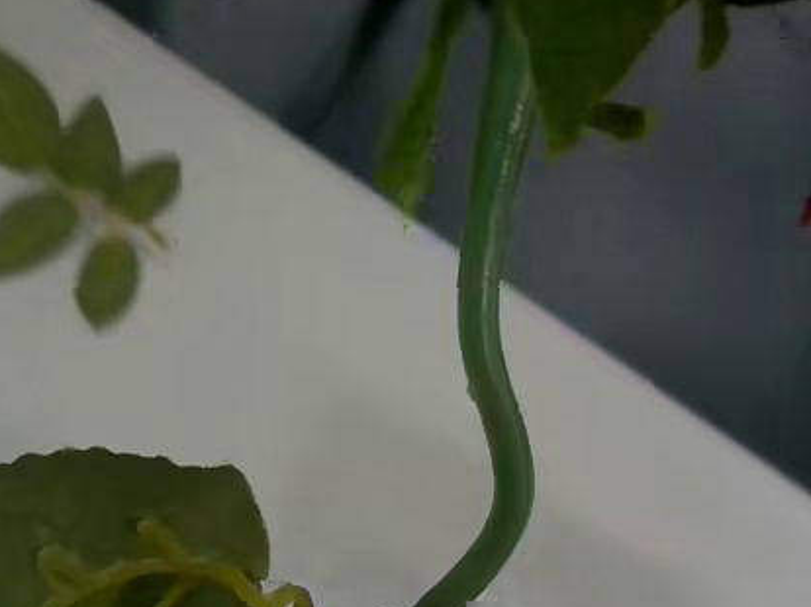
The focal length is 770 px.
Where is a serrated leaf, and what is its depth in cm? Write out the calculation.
Pixel: (24, 233)
Edges: (1, 209), (30, 269)
Span in the image = √((30 − 1)² + (269 − 209)²) = 67 px
Physical span ≈ 3.3 cm
Distance from the camera = focal length × physical span ÷ span in the image = 770 × 3.3 ÷ 67 = 37.9 cm
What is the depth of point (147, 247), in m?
0.383
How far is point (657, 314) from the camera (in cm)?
144.7
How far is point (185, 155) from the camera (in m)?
0.406
